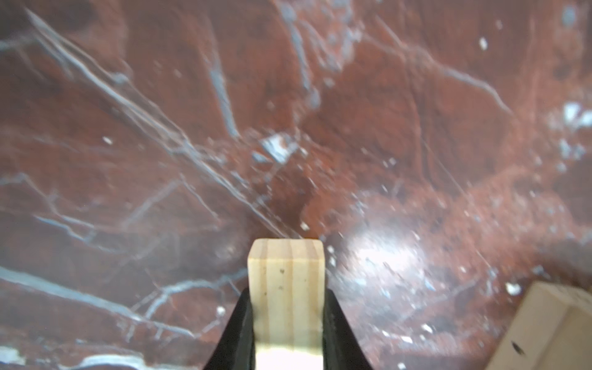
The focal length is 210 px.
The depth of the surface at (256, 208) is 8.7 centimeters.
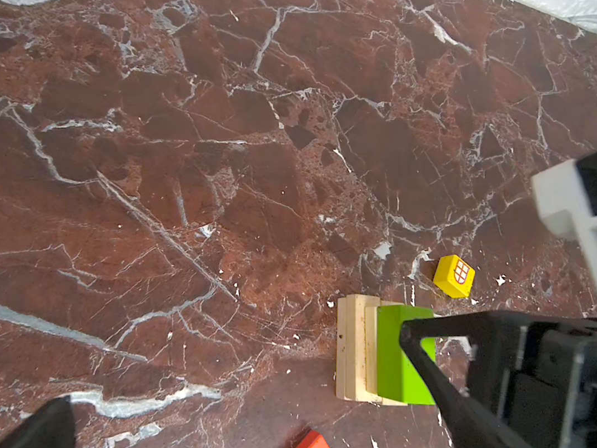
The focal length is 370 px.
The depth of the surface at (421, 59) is 46.2 centimeters.
